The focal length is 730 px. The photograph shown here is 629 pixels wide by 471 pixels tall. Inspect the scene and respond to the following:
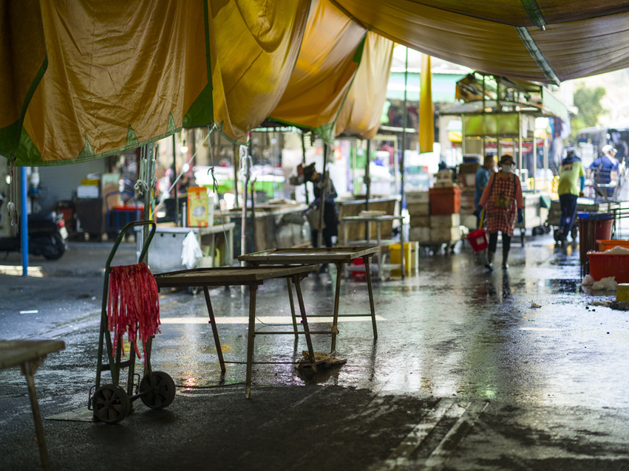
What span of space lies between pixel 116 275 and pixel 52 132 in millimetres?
1919

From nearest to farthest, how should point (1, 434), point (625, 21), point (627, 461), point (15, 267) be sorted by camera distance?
point (627, 461) → point (1, 434) → point (625, 21) → point (15, 267)

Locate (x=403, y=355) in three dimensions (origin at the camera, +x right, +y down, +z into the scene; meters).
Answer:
(0.80, 1.09, 6.61)

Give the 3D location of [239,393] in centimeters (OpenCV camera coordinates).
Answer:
(-57, 120, 557)

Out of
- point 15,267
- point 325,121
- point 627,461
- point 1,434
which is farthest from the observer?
point 15,267

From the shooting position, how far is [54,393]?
18.9 feet

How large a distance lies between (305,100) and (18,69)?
4.94 metres

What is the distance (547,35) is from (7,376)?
628 cm

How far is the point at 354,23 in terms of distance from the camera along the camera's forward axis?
30.4 feet

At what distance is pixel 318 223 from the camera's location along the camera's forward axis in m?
13.2

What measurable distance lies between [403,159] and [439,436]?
31.1 feet

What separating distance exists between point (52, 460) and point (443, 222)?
497 inches

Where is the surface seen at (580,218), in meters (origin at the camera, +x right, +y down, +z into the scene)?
(4.24, -0.27, 11.54)

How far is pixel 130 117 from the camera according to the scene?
637cm

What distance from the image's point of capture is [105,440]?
455cm

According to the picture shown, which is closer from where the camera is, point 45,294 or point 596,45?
point 596,45

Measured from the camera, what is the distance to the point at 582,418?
460 centimetres

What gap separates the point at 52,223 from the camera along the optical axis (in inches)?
635

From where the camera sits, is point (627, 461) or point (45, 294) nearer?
point (627, 461)

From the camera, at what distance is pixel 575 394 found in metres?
5.16

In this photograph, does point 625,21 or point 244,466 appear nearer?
point 244,466

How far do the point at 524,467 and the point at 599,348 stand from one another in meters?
3.15

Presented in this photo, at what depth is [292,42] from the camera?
24.9ft
